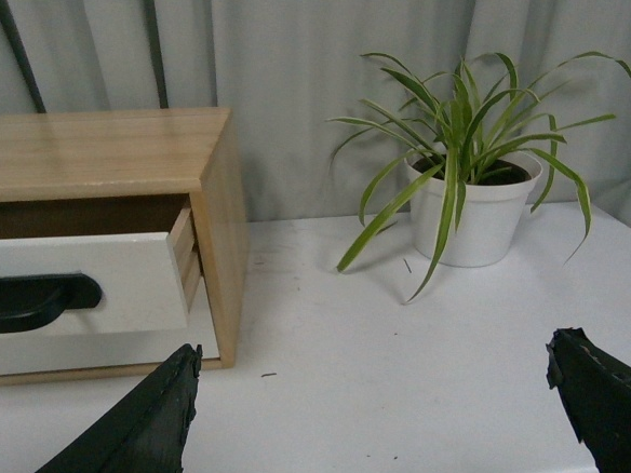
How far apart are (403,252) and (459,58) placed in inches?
11.68

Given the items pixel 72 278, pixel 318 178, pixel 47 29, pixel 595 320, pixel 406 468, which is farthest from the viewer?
pixel 318 178

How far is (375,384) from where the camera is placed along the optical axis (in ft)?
1.405

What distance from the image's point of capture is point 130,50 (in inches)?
22.74

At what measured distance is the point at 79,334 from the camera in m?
0.320

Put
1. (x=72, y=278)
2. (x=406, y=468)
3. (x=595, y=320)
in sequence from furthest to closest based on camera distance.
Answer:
(x=595, y=320)
(x=406, y=468)
(x=72, y=278)

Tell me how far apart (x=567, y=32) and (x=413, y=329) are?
0.476 metres

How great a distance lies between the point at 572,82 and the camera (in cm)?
64.1

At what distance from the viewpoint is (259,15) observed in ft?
1.900

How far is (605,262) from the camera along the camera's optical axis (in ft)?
2.006

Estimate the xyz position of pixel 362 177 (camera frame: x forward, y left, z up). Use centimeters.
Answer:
(72.1, -7.8, 9.8)

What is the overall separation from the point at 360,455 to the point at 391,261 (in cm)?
31.8

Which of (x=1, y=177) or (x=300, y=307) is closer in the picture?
(x=1, y=177)

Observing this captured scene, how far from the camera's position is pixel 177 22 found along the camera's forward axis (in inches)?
22.39

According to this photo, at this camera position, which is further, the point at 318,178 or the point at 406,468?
the point at 318,178

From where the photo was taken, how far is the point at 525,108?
1.990ft

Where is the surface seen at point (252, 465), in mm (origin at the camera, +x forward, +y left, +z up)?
(355, 53, -193)

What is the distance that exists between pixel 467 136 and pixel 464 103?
0.043m

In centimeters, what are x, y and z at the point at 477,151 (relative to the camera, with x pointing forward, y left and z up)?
(59.2, -22.2, 11.7)

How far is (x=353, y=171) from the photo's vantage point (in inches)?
28.08

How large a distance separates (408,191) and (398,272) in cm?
12.6

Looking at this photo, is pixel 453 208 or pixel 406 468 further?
pixel 453 208

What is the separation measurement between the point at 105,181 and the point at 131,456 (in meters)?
0.311
